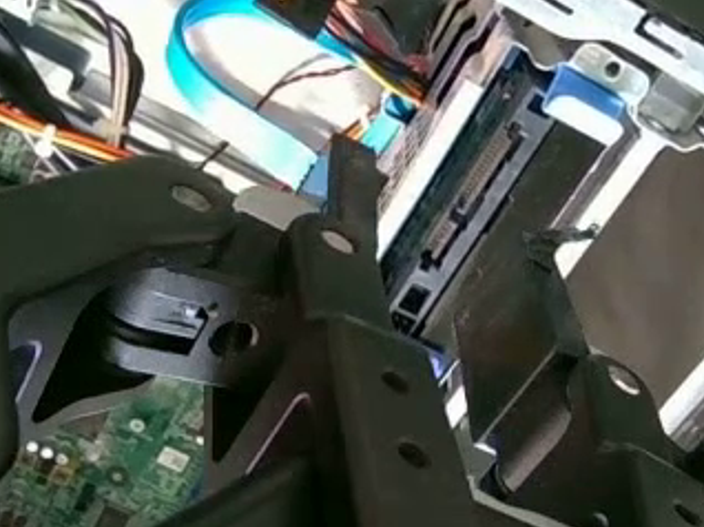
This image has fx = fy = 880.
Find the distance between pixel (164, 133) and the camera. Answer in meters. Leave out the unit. 0.361
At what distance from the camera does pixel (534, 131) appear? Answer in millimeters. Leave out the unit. 193
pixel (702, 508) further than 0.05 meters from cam Yes.
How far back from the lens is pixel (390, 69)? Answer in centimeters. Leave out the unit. 23.3
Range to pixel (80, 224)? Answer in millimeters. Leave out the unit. 97
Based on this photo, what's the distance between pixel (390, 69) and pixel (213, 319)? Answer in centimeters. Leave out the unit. 13.7
